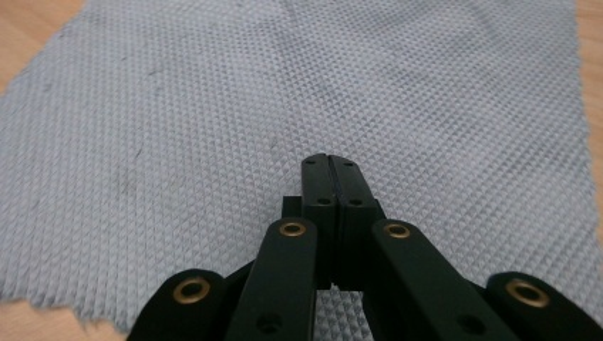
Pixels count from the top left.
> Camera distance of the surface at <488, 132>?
approx. 15.6 cm
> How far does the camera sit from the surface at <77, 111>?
approx. 16.8 cm
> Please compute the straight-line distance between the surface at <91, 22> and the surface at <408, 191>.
approx. 21.3 cm
